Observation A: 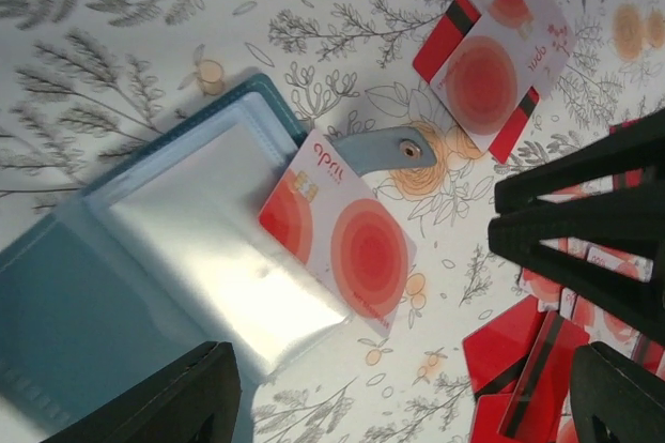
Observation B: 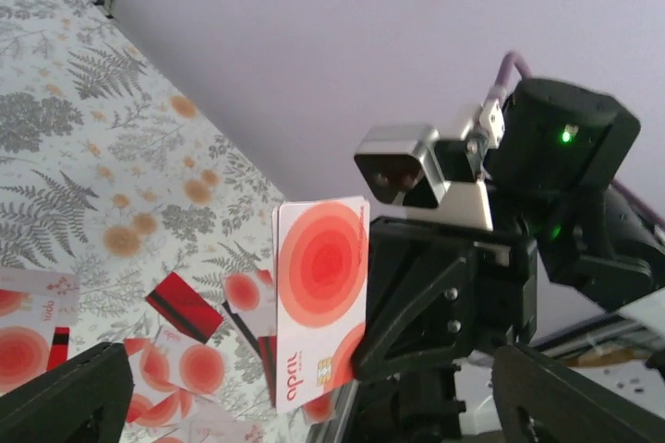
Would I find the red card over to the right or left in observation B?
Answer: Left
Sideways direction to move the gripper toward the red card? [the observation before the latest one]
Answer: Right
